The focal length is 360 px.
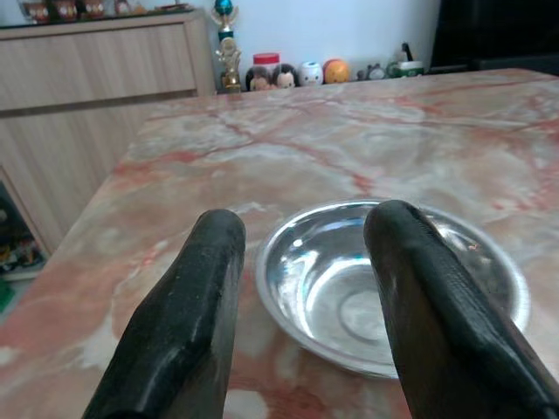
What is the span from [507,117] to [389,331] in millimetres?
581

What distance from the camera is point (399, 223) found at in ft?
0.302

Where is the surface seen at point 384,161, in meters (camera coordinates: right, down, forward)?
(0.125, -0.058, 0.432)

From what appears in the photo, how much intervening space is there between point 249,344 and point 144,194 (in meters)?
0.256

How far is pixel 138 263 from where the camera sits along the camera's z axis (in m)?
0.299

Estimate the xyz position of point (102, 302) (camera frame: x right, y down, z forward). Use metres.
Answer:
(-0.134, 0.069, 0.263)

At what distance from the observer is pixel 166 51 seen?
840 mm

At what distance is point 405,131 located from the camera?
517 millimetres

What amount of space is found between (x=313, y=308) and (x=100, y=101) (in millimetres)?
872

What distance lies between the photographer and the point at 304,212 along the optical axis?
0.843 ft

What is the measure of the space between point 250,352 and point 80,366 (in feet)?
0.345

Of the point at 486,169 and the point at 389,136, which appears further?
the point at 389,136

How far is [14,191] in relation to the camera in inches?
38.50

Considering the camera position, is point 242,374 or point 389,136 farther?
point 389,136

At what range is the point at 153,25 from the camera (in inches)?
31.97

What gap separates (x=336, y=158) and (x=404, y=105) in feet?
0.886

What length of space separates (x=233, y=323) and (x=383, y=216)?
1.98 inches

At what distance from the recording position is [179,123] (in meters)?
0.640

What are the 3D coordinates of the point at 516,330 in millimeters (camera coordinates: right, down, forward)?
(41, 21, 61)

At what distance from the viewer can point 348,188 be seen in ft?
1.245

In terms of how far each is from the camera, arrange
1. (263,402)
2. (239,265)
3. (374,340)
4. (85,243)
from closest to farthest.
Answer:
1. (239,265)
2. (263,402)
3. (374,340)
4. (85,243)

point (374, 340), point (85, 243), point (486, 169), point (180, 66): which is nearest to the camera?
point (374, 340)

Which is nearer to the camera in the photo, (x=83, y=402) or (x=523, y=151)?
(x=83, y=402)
